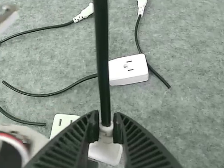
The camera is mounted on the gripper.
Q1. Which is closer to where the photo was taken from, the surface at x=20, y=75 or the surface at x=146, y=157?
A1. the surface at x=146, y=157

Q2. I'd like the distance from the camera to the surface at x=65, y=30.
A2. 12.1 inches

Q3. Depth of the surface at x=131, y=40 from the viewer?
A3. 11.2 inches

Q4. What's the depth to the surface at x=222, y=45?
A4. 10.3 inches

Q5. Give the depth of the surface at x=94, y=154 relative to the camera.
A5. 5.2 inches

